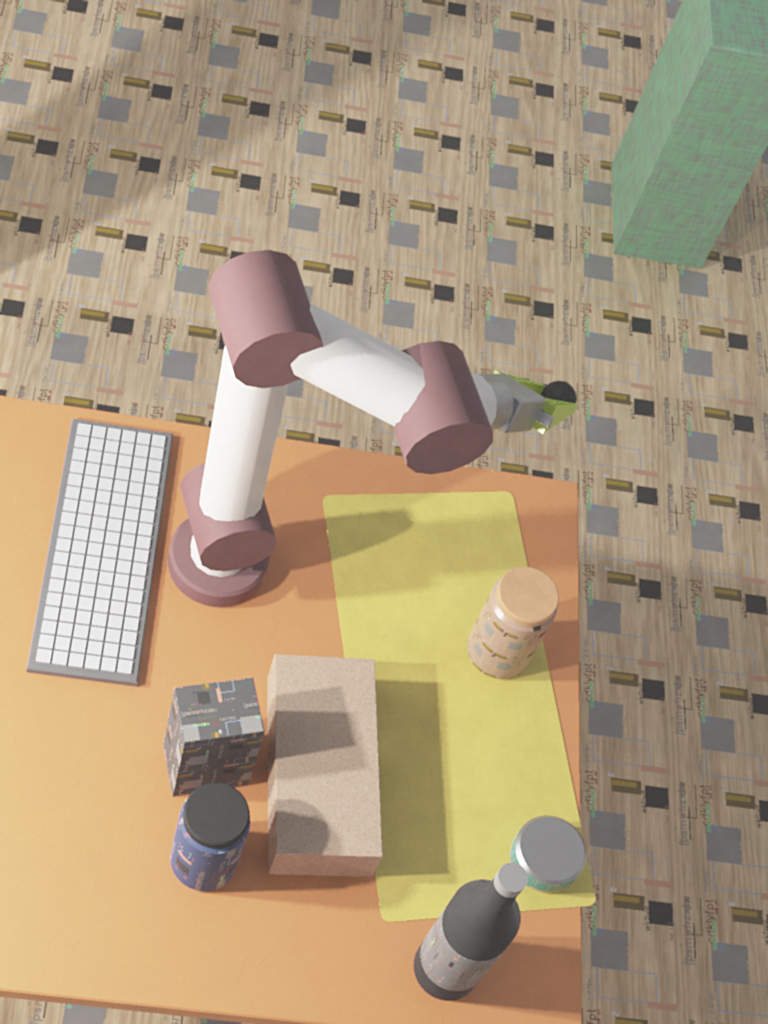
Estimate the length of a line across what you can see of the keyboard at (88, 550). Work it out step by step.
True size ≈ 12.8 cm
Endpoints: (49, 545), (154, 560)
Size in the image = √((154 − 49)² + (560 − 545)²) = 106 px
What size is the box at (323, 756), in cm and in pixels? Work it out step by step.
True size ≈ 25.3 cm
Endpoints: (323, 657), (325, 875)
Size in the image = √((325 − 323)² + (875 − 657)²) = 218 px
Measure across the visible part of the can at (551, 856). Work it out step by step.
True size ≈ 8.6 cm
Endpoints: (528, 821), (570, 884)
Size in the image = √((570 − 528)² + (884 − 821)²) = 76 px
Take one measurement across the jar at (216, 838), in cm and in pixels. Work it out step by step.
True size ≈ 7.3 cm
Endpoints: (177, 825), (242, 847)
Size in the image = √((242 − 177)² + (847 − 825)²) = 69 px
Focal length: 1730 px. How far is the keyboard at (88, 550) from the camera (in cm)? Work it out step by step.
Distance = focal length × true size ÷ size in the image = 1730 × 12.8 ÷ 106 = 208.9 cm
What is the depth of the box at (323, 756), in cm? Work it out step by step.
Distance = focal length × true size ÷ size in the image = 1730 × 25.3 ÷ 218 = 200.8 cm
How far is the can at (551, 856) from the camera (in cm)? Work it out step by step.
Distance = focal length × true size ÷ size in the image = 1730 × 8.6 ÷ 76 = 195.8 cm
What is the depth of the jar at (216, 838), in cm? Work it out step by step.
Distance = focal length × true size ÷ size in the image = 1730 × 7.3 ÷ 69 = 183.0 cm
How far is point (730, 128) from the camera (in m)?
3.157
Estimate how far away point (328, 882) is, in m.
1.964
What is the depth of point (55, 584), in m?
2.075
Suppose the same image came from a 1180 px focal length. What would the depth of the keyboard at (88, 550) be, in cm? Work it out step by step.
Distance = focal length × true size ÷ size in the image = 1180 × 12.8 ÷ 106 = 142.5 cm
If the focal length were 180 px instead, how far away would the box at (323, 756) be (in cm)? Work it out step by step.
Distance = focal length × true size ÷ size in the image = 180 × 25.3 ÷ 218 = 20.9 cm
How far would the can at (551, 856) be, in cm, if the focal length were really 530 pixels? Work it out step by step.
Distance = focal length × true size ÷ size in the image = 530 × 8.6 ÷ 76 = 60.0 cm
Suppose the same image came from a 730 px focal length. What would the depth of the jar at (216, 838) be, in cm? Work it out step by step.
Distance = focal length × true size ÷ size in the image = 730 × 7.3 ÷ 69 = 77.2 cm
